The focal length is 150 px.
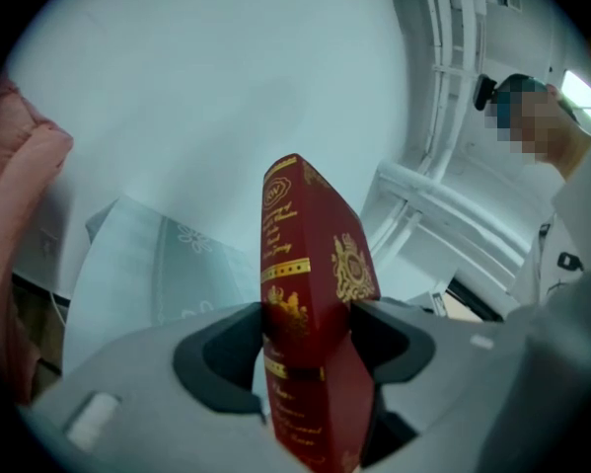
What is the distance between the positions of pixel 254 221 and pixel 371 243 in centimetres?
110.3

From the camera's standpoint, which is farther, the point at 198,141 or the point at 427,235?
the point at 427,235

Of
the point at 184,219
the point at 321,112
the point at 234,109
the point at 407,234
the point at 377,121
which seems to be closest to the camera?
the point at 234,109

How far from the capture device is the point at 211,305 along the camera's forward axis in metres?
0.372

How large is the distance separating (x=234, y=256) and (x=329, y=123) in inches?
33.43

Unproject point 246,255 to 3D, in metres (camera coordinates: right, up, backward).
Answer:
(-0.281, -0.108, -0.827)

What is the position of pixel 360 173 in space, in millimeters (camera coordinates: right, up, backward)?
(542, 530, -1122)

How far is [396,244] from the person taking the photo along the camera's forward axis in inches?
48.25

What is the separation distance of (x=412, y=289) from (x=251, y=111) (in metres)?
1.813

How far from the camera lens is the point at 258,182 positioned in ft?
2.116

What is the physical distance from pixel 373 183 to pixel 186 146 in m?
1.528

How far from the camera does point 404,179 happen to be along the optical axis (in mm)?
1081

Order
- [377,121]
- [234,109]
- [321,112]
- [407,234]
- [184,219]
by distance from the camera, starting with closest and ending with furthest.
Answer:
1. [234,109]
2. [184,219]
3. [321,112]
4. [377,121]
5. [407,234]

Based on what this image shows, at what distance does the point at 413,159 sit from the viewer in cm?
145.0

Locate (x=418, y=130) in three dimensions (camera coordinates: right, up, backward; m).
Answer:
(1.671, 1.445, -1.389)

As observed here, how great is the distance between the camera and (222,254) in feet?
2.074

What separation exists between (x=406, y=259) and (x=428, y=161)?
1.152 m

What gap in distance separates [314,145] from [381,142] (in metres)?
0.804

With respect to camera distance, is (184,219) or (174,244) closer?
(174,244)

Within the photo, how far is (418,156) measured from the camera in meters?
1.421

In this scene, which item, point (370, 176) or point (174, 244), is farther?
point (370, 176)

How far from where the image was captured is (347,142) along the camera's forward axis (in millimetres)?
831

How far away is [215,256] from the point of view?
22.72 inches
